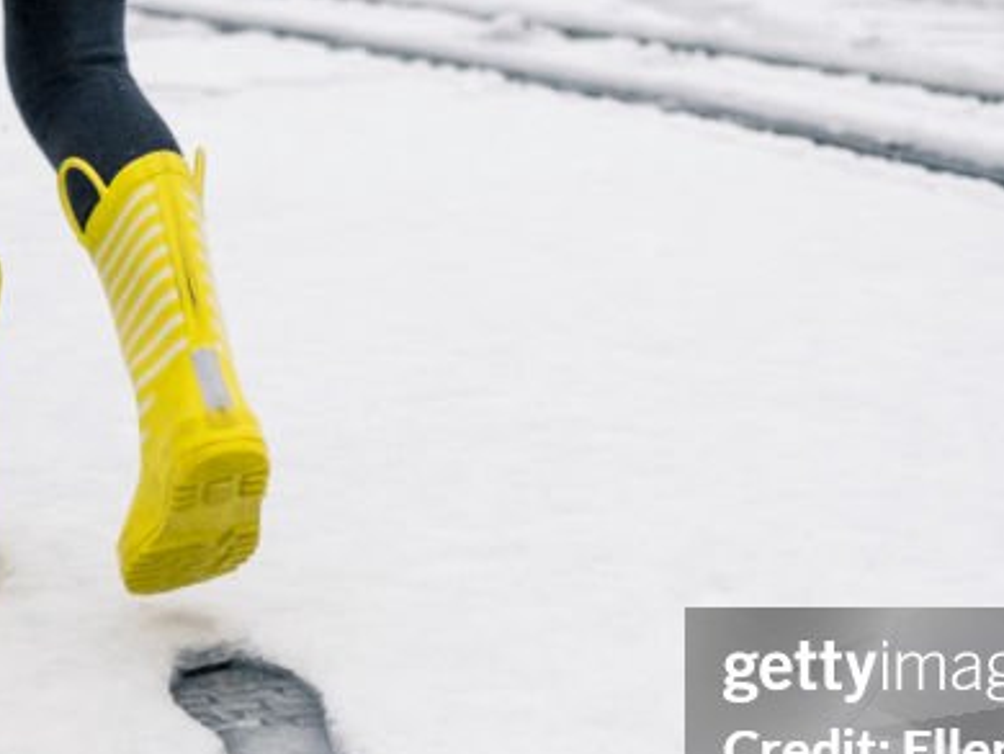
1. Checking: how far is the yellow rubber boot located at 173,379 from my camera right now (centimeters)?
About 131.5 cm.
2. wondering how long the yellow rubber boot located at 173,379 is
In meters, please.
About 0.247 m.
